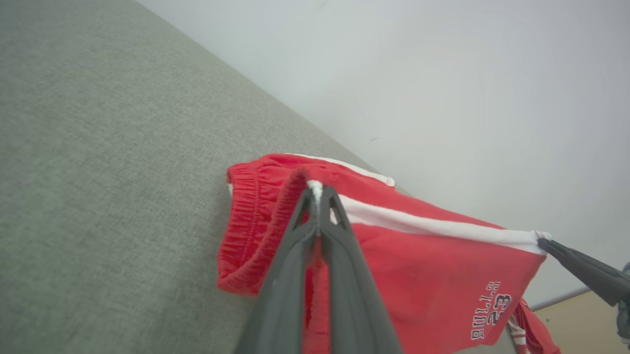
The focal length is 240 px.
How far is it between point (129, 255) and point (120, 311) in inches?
1.11

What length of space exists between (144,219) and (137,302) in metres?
0.047

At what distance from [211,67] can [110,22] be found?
105 millimetres

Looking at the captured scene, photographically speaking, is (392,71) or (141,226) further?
(392,71)

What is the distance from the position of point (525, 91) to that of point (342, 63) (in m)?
0.408

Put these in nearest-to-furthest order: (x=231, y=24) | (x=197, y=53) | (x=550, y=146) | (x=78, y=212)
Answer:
(x=78, y=212) < (x=197, y=53) < (x=231, y=24) < (x=550, y=146)

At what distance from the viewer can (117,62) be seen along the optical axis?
19.9 cm

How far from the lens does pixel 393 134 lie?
571mm

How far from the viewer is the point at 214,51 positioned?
46.2 cm

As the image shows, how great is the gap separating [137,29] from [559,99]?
0.790 m

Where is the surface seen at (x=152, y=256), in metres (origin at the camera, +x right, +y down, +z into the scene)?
(-0.092, 0.039, 0.131)

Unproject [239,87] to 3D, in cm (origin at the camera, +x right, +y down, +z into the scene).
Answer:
(-10.1, -13.3, 31.5)

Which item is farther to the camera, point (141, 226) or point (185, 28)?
point (185, 28)

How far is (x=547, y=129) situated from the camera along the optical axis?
55.2 centimetres

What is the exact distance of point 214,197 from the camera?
0.177 metres

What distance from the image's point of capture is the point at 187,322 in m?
0.125

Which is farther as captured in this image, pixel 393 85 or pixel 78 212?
pixel 393 85

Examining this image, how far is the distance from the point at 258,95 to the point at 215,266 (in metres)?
0.261

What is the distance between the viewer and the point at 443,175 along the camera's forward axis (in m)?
0.637

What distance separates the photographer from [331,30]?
17.37 inches

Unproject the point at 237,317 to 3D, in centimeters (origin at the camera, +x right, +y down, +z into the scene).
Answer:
(-4.7, 7.9, 14.2)

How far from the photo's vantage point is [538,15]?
415 mm

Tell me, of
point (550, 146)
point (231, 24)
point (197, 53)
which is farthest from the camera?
point (550, 146)
